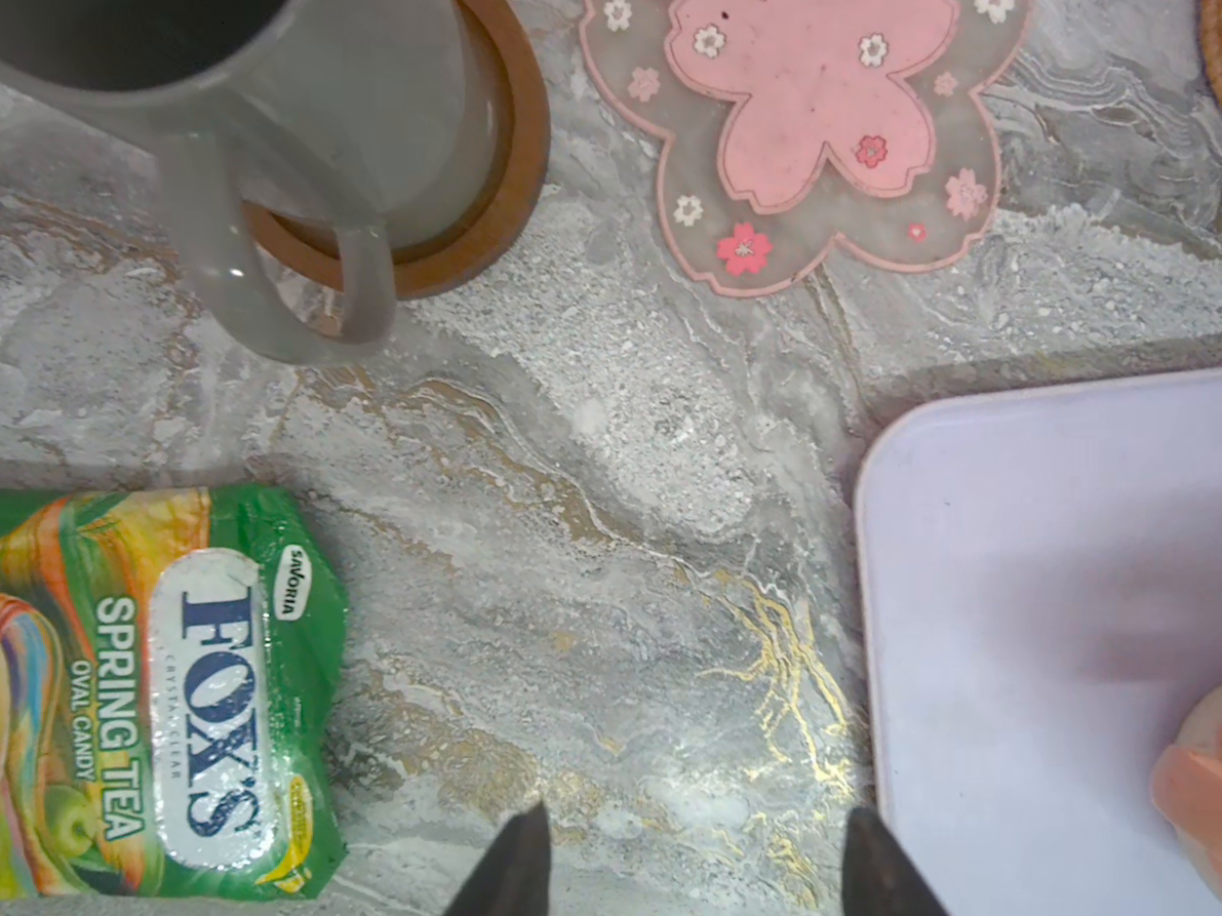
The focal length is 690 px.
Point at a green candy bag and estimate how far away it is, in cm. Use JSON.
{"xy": [91, 648], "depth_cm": 21.5}
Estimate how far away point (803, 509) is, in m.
0.248
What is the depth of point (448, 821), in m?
0.249
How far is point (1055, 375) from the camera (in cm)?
25.0
